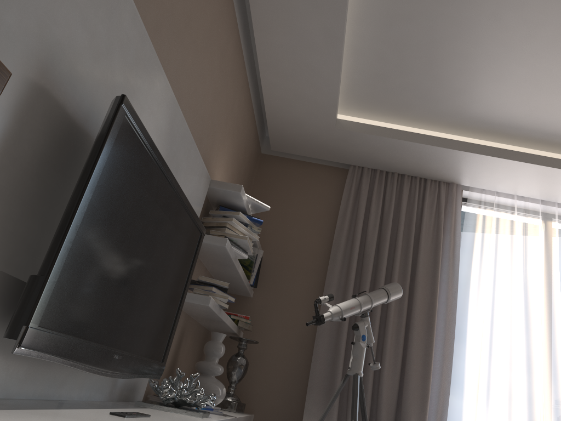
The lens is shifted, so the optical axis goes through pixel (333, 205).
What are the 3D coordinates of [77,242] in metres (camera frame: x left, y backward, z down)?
(0.65, -1.22, 0.09)

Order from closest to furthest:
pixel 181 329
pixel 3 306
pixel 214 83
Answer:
pixel 3 306, pixel 214 83, pixel 181 329

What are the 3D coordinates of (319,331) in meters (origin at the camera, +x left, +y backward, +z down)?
(0.11, -3.66, 0.95)

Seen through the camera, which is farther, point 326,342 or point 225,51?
point 326,342

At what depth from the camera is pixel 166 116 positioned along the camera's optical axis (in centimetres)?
197

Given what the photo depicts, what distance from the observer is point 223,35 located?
8.71ft

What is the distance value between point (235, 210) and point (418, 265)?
1611 millimetres

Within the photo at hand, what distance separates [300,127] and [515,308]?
7.27ft

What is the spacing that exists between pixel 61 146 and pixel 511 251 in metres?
3.54

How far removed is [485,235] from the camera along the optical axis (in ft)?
13.3

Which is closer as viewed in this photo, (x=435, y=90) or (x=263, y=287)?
(x=435, y=90)

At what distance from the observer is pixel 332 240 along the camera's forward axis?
4055 millimetres

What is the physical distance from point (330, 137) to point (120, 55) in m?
2.44

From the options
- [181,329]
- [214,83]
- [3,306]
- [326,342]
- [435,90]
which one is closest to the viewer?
[3,306]

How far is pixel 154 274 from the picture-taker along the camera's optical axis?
1.78 meters

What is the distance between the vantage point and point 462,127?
3743 millimetres

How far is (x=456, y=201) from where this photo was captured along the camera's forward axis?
4.17 meters

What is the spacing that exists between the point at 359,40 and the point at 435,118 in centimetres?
95

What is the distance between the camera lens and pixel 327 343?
3628mm

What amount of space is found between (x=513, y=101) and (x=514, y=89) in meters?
0.13

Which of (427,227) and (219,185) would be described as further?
(427,227)

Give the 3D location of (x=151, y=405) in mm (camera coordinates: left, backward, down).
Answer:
(757, -2003, 832)

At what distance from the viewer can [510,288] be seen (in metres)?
3.90
